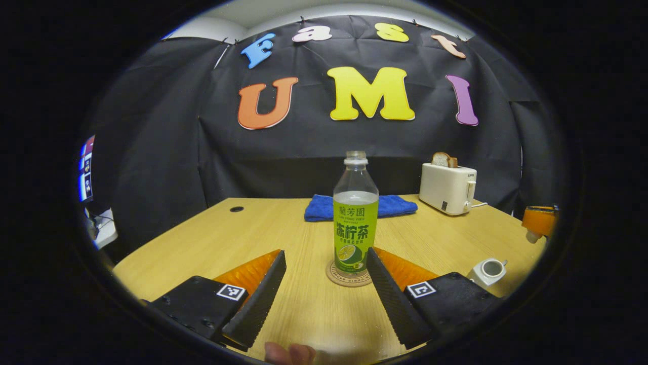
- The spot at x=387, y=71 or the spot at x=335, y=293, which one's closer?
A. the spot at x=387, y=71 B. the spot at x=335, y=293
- B
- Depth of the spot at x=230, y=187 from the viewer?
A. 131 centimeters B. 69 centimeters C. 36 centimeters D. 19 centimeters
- B
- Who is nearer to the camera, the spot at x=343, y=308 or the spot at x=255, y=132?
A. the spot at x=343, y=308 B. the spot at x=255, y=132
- A
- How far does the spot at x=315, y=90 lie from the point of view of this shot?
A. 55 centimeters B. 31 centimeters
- A
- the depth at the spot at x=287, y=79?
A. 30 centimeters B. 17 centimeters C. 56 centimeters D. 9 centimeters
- C
